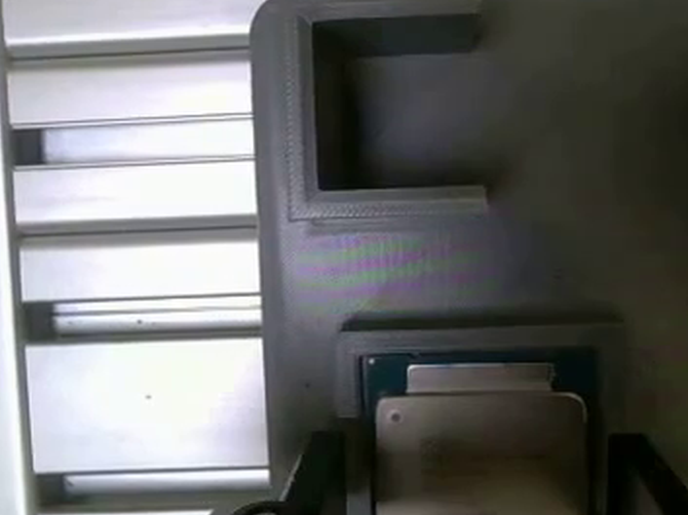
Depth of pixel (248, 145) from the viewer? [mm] About 170 millimetres
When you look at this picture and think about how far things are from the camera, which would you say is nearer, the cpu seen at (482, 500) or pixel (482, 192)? Pixel (482, 192)
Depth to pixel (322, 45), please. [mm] About 131 millimetres
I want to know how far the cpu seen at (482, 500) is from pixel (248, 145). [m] About 0.088 metres
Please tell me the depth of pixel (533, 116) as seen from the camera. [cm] About 15.6 centimetres
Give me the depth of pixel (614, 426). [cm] About 15.1 centimetres
